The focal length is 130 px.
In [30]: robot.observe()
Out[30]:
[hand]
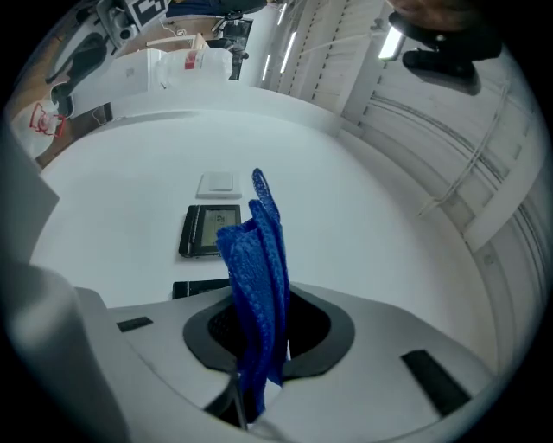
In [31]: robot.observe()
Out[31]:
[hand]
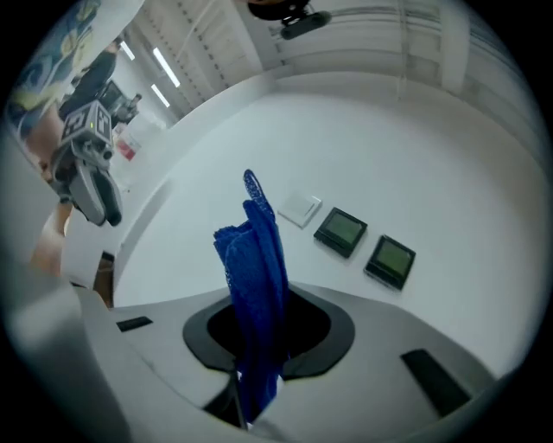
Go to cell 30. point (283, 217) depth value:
24.9 centimeters
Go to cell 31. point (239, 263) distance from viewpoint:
7.0 centimeters
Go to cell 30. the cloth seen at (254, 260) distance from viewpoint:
7.3 centimeters
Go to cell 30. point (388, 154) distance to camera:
122.2 centimeters
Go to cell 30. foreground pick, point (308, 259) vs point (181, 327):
Point (181, 327)
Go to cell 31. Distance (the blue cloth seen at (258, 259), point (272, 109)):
122.1 centimeters
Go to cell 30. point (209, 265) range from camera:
15.5 centimeters
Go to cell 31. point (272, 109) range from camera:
87.7 centimeters
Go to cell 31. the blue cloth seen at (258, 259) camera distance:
7.5 centimeters
